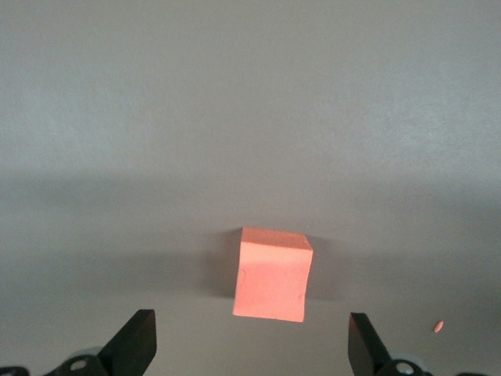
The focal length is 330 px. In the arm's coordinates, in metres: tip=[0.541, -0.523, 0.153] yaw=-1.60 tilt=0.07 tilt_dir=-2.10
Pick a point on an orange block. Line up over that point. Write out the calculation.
Orange block: at (275, 258)
Where the gripper would land: (253, 270)
Gap right in the image: about 0.018 m
Gap up in the image: about 0.010 m
Image right, in the arm's axes = (cos(yaw), sin(yaw)) = (cos(-1.60), sin(-1.60)) = (-0.029, -1.000)
Image up, in the arm's axes = (-sin(yaw), cos(yaw)) = (1.000, -0.029)
Move = gap right * image right + gap up * image up = 0.018 * (-0.029, -1.000) + 0.010 * (1.000, -0.029) = (0.009, -0.018) m
Target = tip + move = (0.541, -0.523) + (0.009, -0.018) = (0.550, -0.541) m
Distance to move = sqrt(0.009^2 + (-0.018)^2) = 0.02012 m
Lined up before moving (within 0.02 m)? 0.02012 >= 0.02, so no
